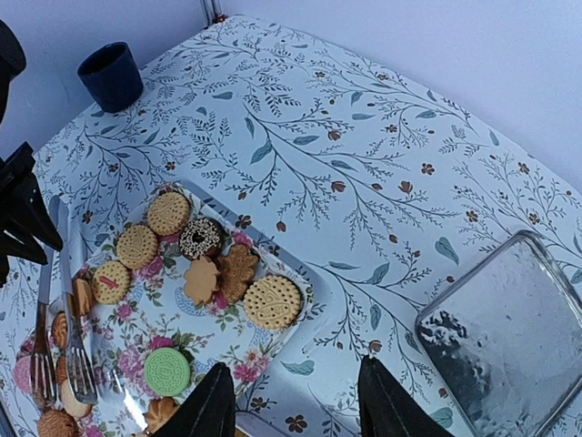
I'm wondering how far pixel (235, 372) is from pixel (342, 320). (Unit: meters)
around 0.102m
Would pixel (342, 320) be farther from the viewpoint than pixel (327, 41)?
no
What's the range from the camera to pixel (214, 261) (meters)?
around 0.278m
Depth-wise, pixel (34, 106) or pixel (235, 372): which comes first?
pixel (235, 372)
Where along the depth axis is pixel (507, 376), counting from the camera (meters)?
around 0.211m
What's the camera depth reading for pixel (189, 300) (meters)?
around 0.269m
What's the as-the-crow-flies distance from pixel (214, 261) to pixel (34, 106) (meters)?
around 0.485m
